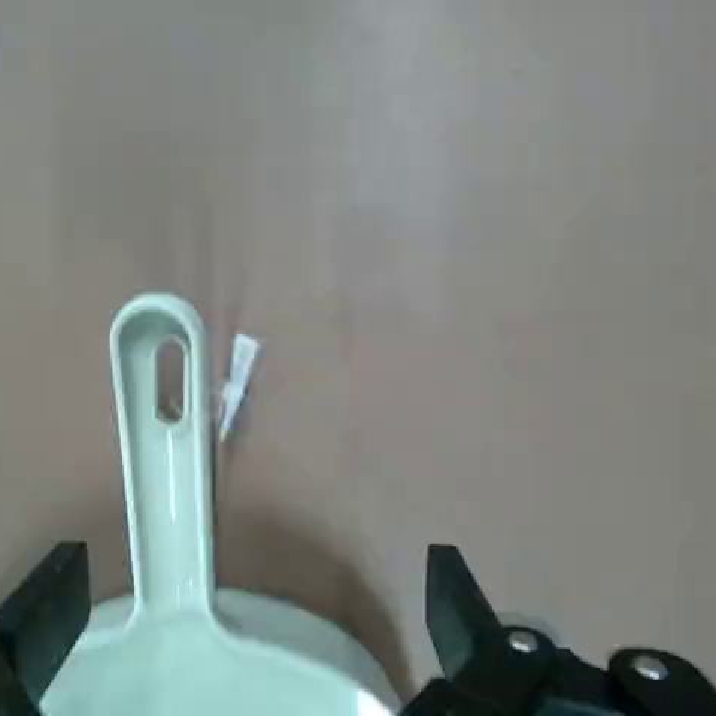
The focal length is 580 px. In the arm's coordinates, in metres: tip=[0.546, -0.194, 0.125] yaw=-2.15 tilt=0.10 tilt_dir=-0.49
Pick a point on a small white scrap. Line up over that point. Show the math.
Small white scrap: pixel (237, 379)
Where the gripper would land: (281, 464)
Offset right in the picture ~ -0.021 m
Offset up in the picture ~ 0.041 m
Picture right, in the arm's axes = (cos(yaw), sin(yaw)) = (cos(-2.15), sin(-2.15)) = (-0.547, -0.837)
Picture up, in the arm's axes = (-sin(yaw), cos(yaw)) = (0.837, -0.547)
Move = offset right * picture right + offset up * picture up = -0.021 * (-0.547, -0.837) + 0.041 * (0.837, -0.547) = (0.046, -0.005) m
Goal = tip + move = (0.546, -0.194) + (0.046, -0.005) = (0.592, -0.199) m
Distance to move = sqrt(0.046**2 + (-0.005)**2) = 0.046 m
Lined up before moving (within 0.02 m)? 0.046 >= 0.02, so no
